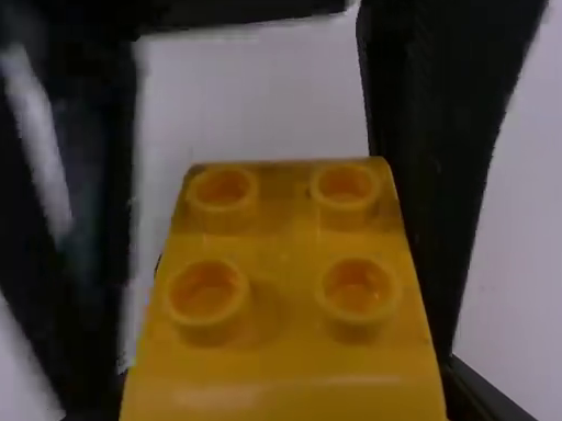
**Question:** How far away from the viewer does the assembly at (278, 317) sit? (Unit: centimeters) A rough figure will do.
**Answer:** around 6 cm

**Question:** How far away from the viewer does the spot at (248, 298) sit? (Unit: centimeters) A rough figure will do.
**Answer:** around 6 cm

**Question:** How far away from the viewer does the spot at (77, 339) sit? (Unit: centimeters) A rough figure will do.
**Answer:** around 6 cm

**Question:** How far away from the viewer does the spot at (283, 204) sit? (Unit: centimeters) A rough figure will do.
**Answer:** around 8 cm

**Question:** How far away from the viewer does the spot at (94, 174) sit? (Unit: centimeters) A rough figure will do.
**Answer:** around 8 cm

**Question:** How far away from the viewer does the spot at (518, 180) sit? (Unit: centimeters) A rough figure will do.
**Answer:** around 15 cm

